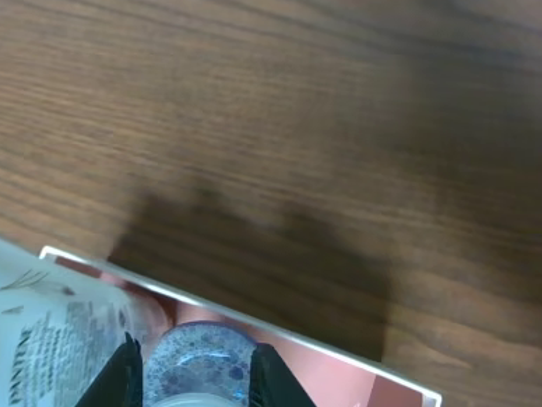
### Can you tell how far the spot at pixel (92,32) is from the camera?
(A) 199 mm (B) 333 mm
B

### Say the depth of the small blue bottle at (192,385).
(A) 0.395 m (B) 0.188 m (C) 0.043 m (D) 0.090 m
D

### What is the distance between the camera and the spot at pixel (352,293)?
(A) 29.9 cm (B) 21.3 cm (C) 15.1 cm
A

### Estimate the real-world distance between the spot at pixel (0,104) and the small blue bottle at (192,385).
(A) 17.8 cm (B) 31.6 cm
B

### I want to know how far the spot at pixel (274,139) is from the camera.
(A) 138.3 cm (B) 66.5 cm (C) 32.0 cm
C

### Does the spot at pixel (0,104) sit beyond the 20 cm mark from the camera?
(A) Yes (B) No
A

